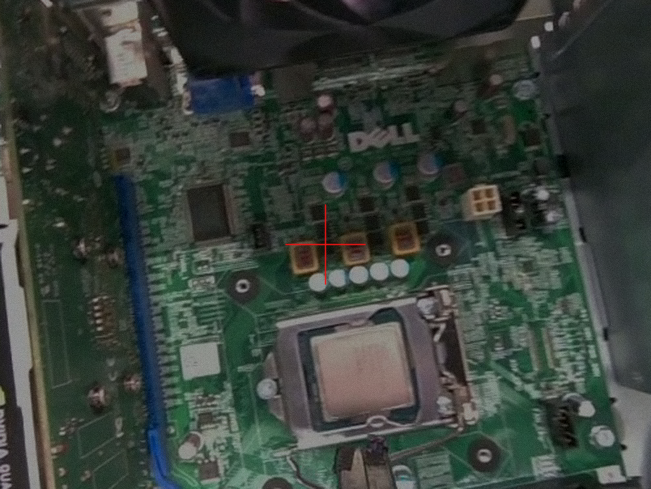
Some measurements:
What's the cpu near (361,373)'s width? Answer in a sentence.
The width across the cpu near (361,373) works out to 1.3 in.
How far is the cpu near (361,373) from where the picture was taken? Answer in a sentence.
Measured from the camera, the cpu near (361,373) is 7.1 in away.
